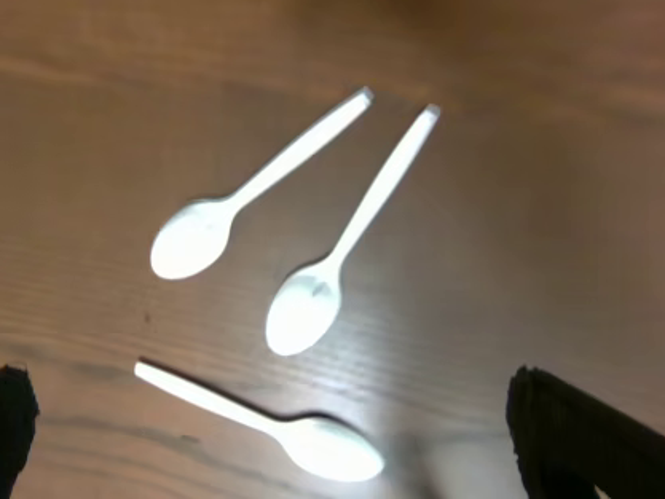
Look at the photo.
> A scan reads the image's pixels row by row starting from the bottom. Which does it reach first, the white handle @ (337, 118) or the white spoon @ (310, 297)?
The white spoon
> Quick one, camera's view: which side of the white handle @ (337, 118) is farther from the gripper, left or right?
Right
